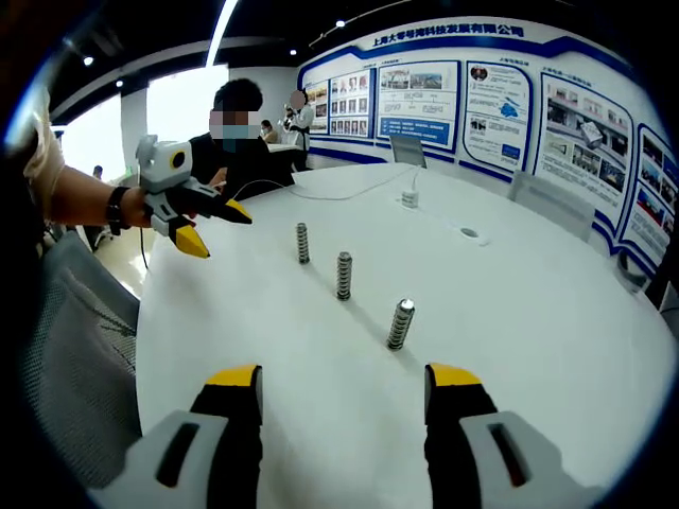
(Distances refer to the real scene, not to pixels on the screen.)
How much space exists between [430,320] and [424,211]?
347 millimetres

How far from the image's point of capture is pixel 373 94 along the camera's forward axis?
2.331 meters

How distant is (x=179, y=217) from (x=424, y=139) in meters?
2.533

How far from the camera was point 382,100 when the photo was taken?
2.272 m

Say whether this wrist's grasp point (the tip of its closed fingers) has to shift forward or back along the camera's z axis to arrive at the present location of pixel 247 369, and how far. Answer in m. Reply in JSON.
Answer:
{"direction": "back", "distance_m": 0.033}

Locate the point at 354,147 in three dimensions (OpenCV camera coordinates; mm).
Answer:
(160, -1717, 3041)

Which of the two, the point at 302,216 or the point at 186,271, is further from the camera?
the point at 302,216

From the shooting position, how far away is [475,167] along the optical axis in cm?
174.3

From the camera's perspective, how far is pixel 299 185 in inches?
26.70

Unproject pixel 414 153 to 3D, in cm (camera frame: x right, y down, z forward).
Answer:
(67.4, -105.0, 189.4)

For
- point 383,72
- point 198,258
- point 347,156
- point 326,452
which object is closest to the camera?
point 326,452

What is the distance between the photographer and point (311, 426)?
13.4 cm

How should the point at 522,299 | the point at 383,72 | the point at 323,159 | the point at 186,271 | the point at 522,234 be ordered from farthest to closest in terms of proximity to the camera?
the point at 323,159
the point at 383,72
the point at 522,234
the point at 186,271
the point at 522,299

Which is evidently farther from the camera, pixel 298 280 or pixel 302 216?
pixel 302 216

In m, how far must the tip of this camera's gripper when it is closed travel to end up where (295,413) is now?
0.073

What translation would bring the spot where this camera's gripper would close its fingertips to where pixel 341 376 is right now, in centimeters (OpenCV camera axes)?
(-0.7, 3.7, 4.8)

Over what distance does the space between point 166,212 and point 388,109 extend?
288.5 centimetres

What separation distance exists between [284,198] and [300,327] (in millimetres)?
429

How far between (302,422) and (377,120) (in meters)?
3.125

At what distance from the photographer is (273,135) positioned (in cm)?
295.3

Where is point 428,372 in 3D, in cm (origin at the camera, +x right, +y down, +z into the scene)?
(4.2, 5.5, 9.6)

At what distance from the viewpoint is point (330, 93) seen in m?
2.964

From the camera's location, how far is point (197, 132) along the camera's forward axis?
9.591 feet

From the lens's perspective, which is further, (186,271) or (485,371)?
(186,271)

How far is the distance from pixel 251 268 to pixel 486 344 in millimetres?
315

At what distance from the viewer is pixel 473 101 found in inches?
55.85

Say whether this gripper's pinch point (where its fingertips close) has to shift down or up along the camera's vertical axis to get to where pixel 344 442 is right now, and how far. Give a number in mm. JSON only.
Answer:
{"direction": "down", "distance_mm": 71}
